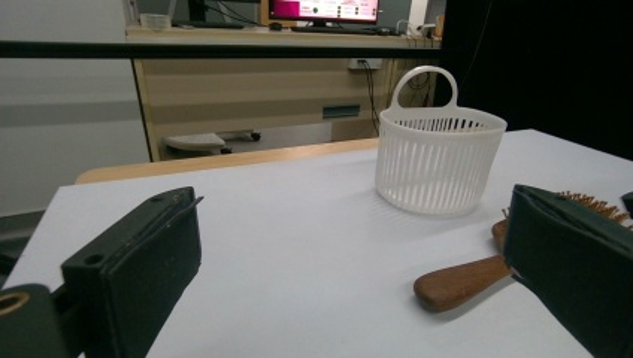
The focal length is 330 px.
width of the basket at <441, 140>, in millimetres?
120 millimetres
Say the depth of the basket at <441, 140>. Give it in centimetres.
30.0 centimetres
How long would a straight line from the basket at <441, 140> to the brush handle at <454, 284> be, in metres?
0.132 metres
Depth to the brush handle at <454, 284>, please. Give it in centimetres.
23.1 centimetres
